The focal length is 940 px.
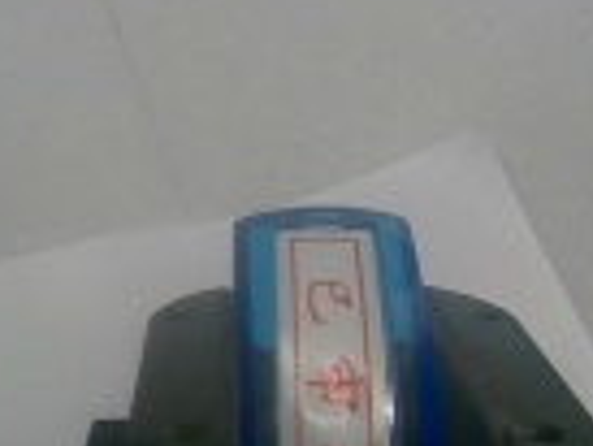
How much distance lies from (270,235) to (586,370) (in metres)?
0.069

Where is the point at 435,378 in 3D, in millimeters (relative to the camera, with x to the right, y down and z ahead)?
(13, 15, 92)

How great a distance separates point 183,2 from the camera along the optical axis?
18.8 cm

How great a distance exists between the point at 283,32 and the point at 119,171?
0.042 meters

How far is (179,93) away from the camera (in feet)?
0.578

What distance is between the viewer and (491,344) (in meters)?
0.092

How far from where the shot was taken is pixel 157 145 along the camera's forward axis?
0.170m

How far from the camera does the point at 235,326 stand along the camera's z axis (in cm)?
9.5

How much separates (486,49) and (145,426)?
12.3 cm

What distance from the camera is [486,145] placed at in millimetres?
169

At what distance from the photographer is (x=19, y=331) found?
15.1cm

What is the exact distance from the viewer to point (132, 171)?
0.550 feet

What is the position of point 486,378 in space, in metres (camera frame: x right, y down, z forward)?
(0.017, 0.014, 0.085)

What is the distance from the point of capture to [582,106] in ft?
0.567

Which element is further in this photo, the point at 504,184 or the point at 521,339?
the point at 504,184

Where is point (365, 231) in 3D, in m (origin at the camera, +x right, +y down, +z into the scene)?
(0.007, 0.001, 0.102)

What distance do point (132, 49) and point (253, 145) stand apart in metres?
0.032

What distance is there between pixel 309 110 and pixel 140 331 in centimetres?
5.2

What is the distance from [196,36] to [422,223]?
0.058 meters
